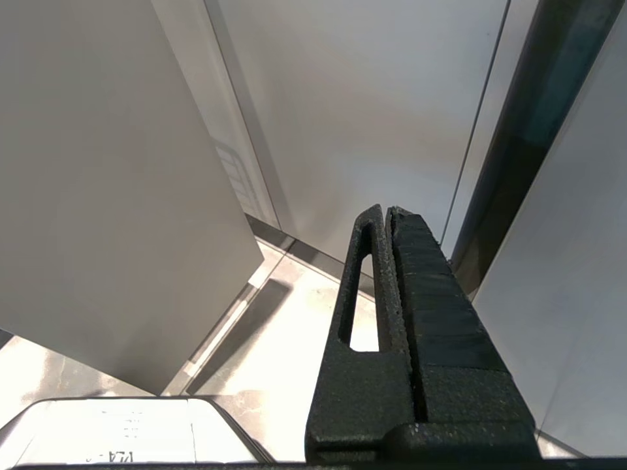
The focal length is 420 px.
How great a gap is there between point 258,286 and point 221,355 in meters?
0.153

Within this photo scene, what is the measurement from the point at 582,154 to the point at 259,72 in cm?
35.3

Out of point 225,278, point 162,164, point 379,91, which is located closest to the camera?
point 379,91

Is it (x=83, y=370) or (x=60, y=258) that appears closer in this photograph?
(x=60, y=258)

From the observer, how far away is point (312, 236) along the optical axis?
2.459 ft

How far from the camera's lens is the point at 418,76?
1.154 feet

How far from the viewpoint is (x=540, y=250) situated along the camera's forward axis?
326 millimetres

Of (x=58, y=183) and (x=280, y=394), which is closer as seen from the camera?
(x=58, y=183)

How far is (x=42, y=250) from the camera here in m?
0.435

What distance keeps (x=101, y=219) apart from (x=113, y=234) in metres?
0.029

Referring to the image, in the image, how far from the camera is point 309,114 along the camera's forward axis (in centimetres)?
48.4

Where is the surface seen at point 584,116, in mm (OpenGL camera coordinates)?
(157, 69, -228)

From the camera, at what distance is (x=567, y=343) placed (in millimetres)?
393

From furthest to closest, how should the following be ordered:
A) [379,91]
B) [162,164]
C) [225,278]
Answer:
[225,278] → [162,164] → [379,91]

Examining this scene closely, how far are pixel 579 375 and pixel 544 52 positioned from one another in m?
0.335

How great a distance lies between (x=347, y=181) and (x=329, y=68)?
0.165 m

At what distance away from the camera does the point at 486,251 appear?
0.482 meters

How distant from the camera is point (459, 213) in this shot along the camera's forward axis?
0.455 metres

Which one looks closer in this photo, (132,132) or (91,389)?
(132,132)

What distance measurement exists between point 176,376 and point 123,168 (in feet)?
1.648

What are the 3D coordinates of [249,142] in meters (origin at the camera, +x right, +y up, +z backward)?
(-0.092, 0.135, -0.626)

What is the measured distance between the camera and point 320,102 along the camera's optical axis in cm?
45.6

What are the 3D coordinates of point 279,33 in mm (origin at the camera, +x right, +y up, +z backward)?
(-33, 196, -414)
